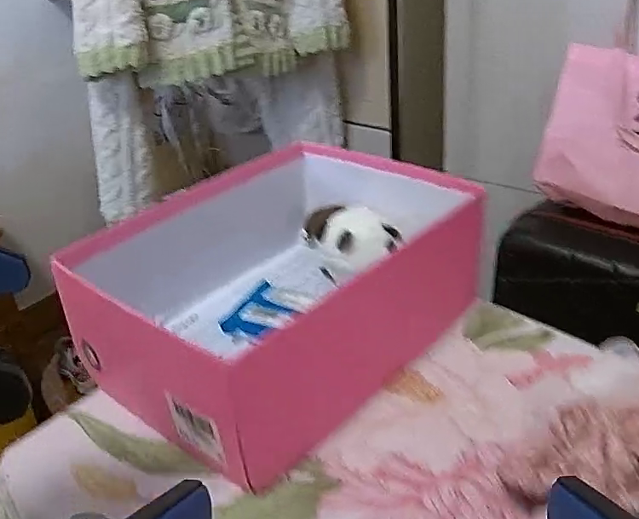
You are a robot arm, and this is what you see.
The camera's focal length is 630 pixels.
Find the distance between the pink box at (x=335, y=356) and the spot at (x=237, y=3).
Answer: Around 76.8 cm
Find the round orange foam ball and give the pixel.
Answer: Not in view
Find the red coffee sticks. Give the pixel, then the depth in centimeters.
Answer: No red coffee sticks in view
